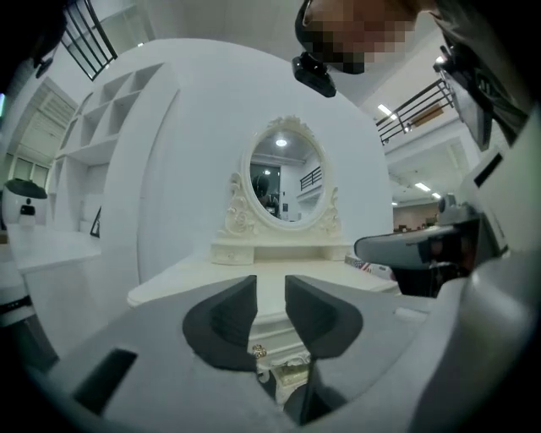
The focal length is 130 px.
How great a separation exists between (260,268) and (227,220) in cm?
26.9

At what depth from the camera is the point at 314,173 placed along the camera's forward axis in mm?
747

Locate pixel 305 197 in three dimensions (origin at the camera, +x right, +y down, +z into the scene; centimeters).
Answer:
(20.4, -10.8, 72.5)

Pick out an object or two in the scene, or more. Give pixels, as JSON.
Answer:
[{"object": "gold knob", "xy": [258, 349]}]

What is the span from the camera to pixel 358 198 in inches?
31.12

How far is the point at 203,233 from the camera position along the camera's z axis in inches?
22.98

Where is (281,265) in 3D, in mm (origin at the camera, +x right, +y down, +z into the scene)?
(43, 209, 510)

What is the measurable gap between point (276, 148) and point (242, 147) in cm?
20.2

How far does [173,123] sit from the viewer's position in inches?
22.12

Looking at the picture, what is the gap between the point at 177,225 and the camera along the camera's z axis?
0.557 meters

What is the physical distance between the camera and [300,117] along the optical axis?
0.736 m

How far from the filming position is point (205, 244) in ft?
1.912

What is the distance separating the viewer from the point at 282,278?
15.15 inches

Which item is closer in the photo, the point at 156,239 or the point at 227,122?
the point at 156,239

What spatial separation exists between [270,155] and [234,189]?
290 mm

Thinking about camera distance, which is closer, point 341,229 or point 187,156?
point 187,156

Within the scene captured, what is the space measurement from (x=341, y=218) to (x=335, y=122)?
763 millimetres

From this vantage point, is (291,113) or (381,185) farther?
(381,185)
